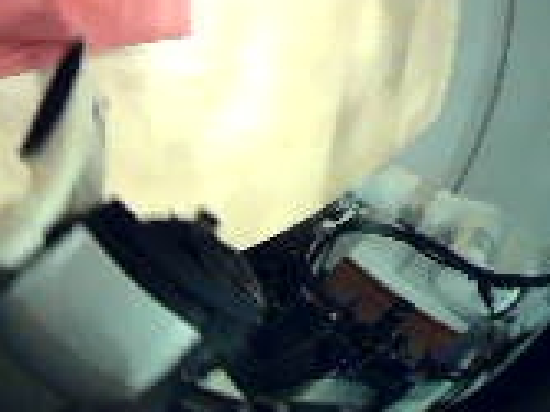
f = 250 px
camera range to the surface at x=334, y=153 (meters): 0.330
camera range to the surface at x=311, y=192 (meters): 0.356
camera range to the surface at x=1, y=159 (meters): 0.109
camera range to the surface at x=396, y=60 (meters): 0.318
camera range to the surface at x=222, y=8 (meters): 0.117
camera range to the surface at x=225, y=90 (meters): 0.163
